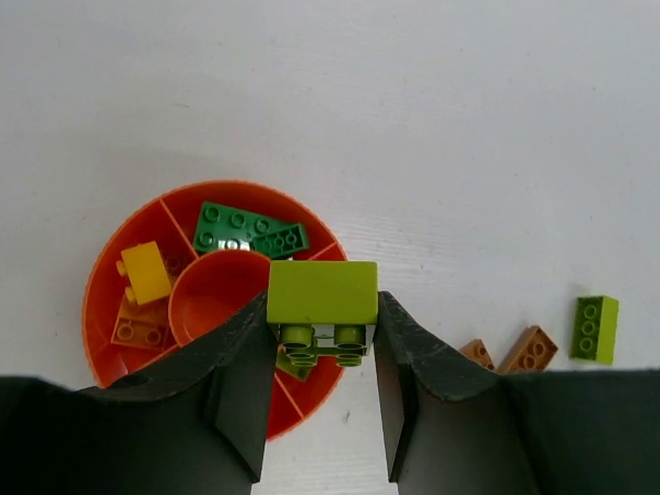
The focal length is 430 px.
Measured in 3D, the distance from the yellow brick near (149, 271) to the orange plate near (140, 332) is 5 cm.
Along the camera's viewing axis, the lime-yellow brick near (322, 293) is 12 cm out.
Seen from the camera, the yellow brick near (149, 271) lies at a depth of 24 cm.
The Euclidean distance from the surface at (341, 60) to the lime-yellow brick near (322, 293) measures 33 cm.
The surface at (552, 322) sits 41 cm from the camera.
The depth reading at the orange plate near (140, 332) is 26 cm.
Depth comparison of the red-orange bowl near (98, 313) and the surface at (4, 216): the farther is the surface at (4, 216).
